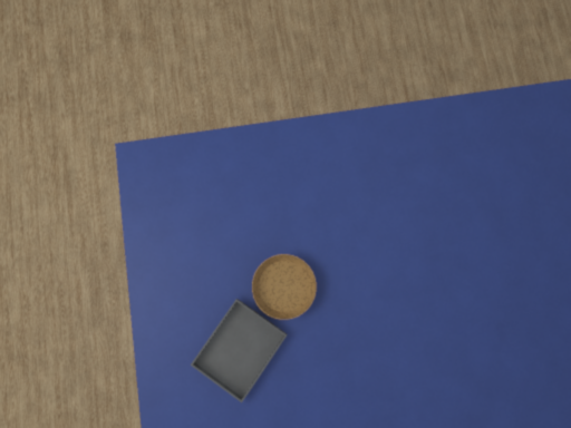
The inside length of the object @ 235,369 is 6 inches.
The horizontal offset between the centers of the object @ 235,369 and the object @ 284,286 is 6 inches.
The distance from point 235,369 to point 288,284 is 8 inches.
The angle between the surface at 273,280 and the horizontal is 0°.
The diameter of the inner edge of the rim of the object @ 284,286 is 5 inches.
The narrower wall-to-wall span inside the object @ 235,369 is 4 inches.
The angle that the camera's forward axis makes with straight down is 8°.
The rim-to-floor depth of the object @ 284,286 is 1 inch.
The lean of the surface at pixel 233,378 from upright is 90°.
